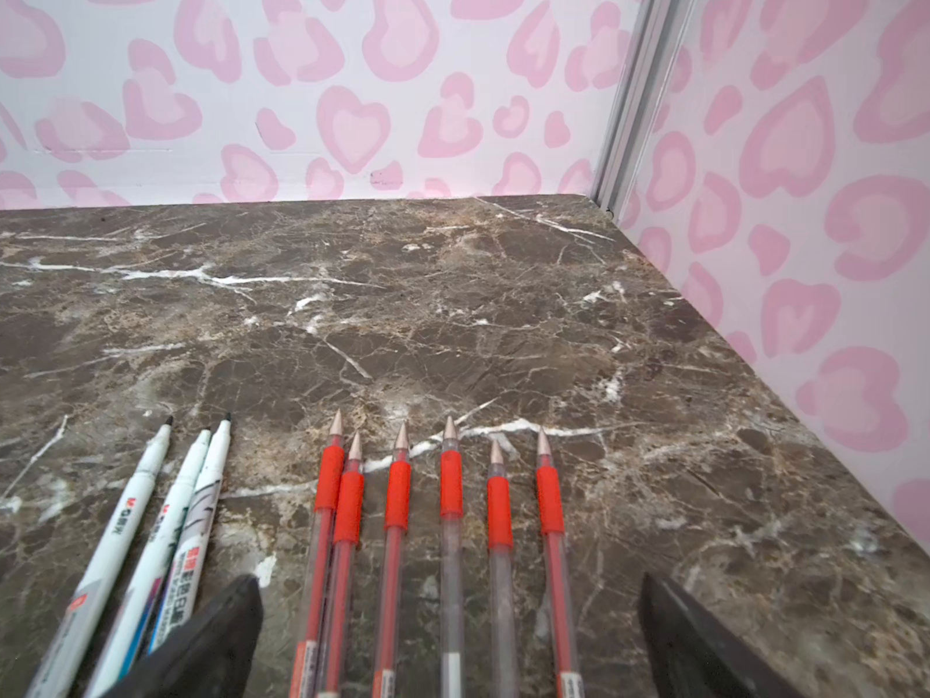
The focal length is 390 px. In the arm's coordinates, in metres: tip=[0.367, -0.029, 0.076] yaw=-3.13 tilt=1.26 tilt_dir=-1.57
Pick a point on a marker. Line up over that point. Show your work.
Marker: at (58, 667)
Spot straight below the gripper: (441, 641)
Offset right in the image ≈ -0.127 m
Offset up in the image ≈ -0.007 m
Image right, in the arm's axes = (cos(yaw), sin(yaw)) = (cos(-3.13), sin(-3.13)) = (-1.000, -0.012)
Image up, in the arm's axes = (-sin(yaw), cos(yaw)) = (0.012, -1.000)
Move = offset right × image right + offset up × image up = -0.127 × (-1.000, -0.012) + (-0.007) × (0.012, -1.000) = (0.127, 0.009) m
Goal = tip + move = (0.367, -0.029) + (0.127, 0.009) = (0.494, -0.020) m
Length of the move = √(0.127² + 0.009²) = 0.127 m
Lined up before moving (within 0.02 m)? 0.127 ≥ 0.02, so no
